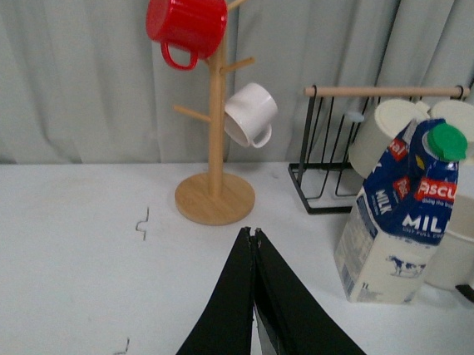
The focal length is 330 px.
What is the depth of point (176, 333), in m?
0.34
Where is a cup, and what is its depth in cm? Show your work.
Location: (185, 17)
Edge pixels: (146, 15), (221, 39)
Apparent span = sqrt((221 - 146)**2 + (39 - 15)**2) = 79 px
Physical span ~ 8.8 cm
Distance from the camera = focal length * physical span / apparent span = 330 * 8.8 / 79 = 36.8 cm
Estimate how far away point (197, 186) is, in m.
0.53
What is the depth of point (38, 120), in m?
0.54
